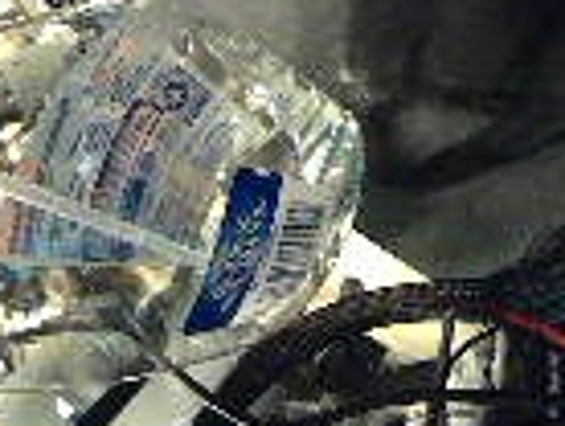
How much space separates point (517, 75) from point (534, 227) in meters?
0.12

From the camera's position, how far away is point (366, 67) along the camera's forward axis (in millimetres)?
159

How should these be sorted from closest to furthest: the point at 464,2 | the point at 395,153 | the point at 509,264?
the point at 464,2
the point at 395,153
the point at 509,264

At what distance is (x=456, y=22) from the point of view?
119mm

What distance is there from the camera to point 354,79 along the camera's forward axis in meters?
0.17

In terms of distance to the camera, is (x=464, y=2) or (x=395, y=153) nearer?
(x=464, y=2)

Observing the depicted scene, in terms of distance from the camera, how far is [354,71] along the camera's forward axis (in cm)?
16.5

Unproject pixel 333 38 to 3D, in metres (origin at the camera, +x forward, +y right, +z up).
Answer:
(0.156, 0.029, 0.099)

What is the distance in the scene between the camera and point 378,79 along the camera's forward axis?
161 mm

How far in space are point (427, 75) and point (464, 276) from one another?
0.18 m

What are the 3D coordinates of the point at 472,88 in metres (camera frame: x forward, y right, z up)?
(0.139, 0.105, 0.063)

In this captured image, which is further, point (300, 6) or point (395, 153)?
point (395, 153)

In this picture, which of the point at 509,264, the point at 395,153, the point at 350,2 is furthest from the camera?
the point at 509,264

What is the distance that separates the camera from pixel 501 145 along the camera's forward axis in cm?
15.3

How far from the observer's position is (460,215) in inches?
7.95

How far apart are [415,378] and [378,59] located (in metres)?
2.55

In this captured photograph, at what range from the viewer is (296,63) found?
178 millimetres

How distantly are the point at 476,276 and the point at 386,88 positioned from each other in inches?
7.19

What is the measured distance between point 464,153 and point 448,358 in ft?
3.97

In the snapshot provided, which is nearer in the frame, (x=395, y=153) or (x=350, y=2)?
(x=350, y=2)

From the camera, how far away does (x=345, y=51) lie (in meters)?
0.16

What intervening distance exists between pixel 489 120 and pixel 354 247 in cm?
141.9

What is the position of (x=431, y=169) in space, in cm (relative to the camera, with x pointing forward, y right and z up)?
(18.7, 9.7, 2.4)
